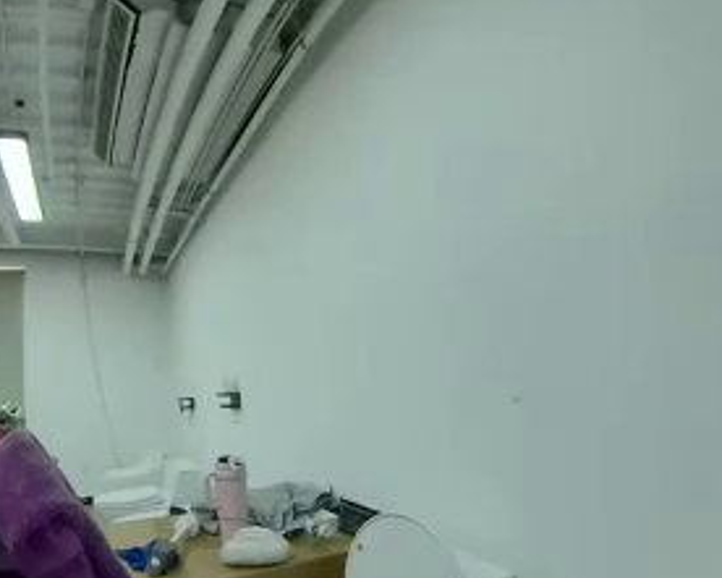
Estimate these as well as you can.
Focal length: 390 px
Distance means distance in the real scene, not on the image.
The direct distance between point 87,129 and point 244,142 works out to 1.2 m.
From where the picture was taken, point 281,404 is about 1.7 m away.
The camera is separated from point 244,142 by 2.2 m.
The distance from the camera to point 40,417 comes out to 2.9 m.
Comparing point 597,550 with point 87,129, the object at greater depth is point 87,129.
